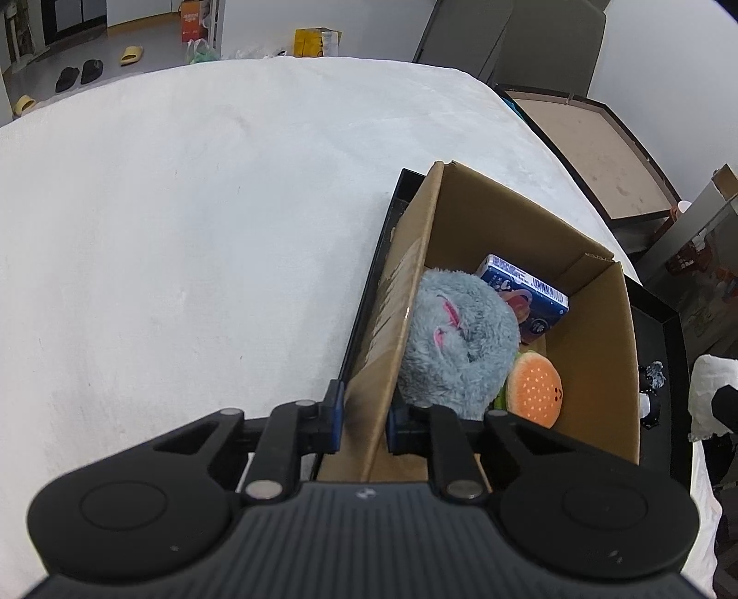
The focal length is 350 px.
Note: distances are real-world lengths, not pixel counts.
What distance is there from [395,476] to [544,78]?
839mm

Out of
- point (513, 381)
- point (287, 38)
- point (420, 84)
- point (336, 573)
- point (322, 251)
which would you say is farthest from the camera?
point (287, 38)

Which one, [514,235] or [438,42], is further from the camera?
[438,42]

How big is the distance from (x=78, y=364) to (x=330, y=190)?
0.242 meters

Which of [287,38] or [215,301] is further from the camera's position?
[287,38]

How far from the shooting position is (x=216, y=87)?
0.338 m

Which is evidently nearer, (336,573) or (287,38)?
(336,573)

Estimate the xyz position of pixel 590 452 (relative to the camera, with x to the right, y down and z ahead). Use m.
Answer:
(0.054, 0.035, 0.064)

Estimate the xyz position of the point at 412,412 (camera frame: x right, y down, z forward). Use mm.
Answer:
(15, 34, 105)

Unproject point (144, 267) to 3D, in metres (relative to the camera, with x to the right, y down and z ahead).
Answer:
(-0.159, -0.028, 0.210)

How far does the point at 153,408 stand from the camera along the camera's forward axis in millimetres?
169

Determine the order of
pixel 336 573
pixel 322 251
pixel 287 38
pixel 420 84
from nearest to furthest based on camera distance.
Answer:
1. pixel 336 573
2. pixel 322 251
3. pixel 420 84
4. pixel 287 38

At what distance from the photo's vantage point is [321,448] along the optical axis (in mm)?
99

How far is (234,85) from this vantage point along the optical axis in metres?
0.346

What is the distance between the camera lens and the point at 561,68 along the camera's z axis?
1.861ft

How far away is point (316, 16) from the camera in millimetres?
943

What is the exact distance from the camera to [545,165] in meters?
0.404

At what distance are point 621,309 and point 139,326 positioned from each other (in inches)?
12.25

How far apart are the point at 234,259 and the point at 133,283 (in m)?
0.078

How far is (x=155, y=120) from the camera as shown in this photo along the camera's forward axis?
28.7cm

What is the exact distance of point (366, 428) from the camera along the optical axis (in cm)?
11.6

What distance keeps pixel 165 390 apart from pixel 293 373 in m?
0.081

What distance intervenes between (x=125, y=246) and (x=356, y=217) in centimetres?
19.0
